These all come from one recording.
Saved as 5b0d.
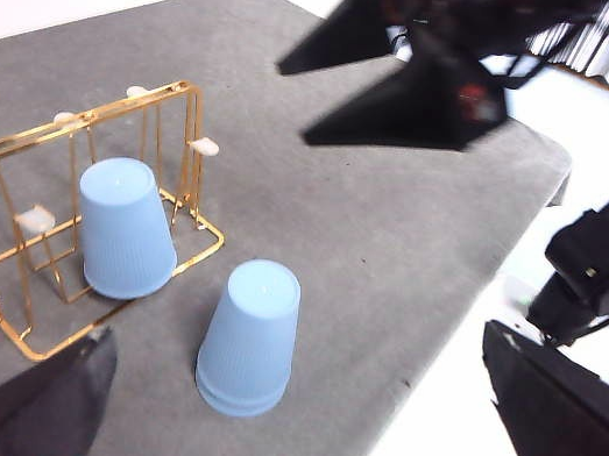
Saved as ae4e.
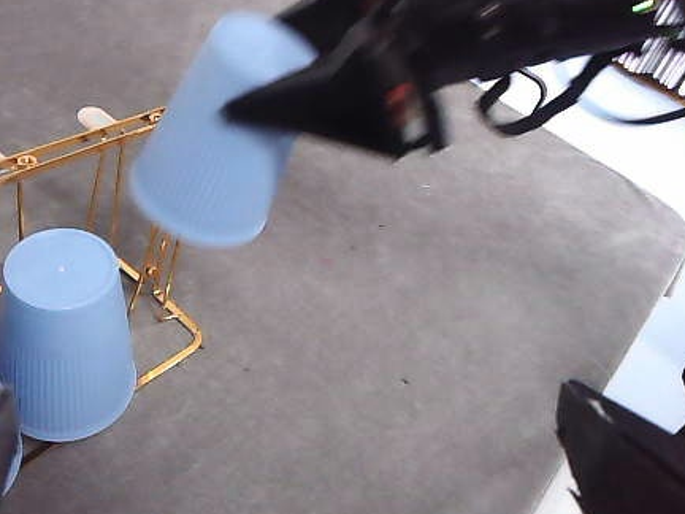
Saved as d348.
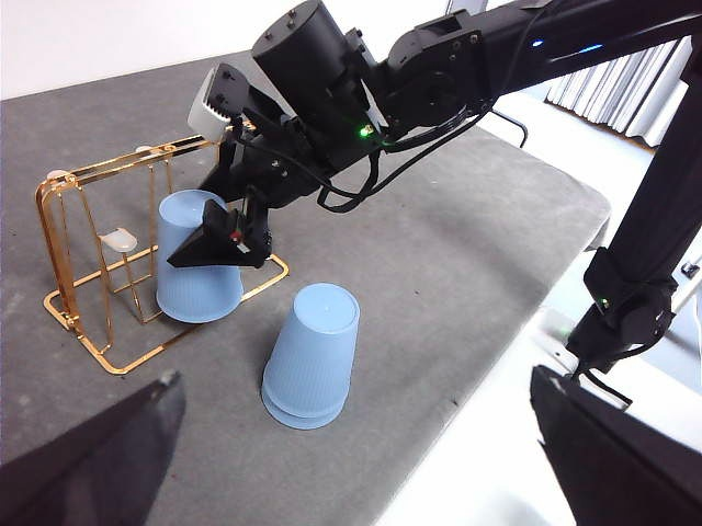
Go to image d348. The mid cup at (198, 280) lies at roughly 46 centimeters from the camera.
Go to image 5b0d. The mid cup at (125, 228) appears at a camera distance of 43 centimeters.
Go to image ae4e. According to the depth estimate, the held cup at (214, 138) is 34 centimeters from the camera.
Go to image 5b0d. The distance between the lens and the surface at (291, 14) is 112 centimeters.
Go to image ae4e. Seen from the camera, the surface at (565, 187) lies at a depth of 89 centimeters.
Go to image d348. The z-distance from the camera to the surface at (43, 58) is 78 centimeters.
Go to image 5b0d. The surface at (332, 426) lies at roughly 48 centimeters from the camera.
